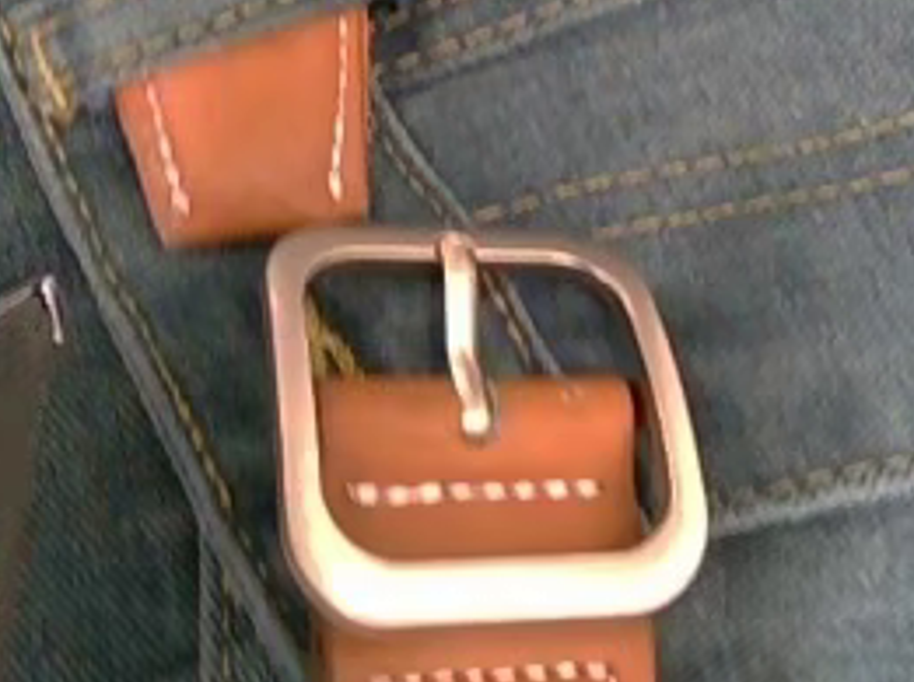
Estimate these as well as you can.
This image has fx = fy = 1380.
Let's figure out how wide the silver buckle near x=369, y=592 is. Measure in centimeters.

3.7 cm

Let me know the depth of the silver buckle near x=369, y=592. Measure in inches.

4.5 in

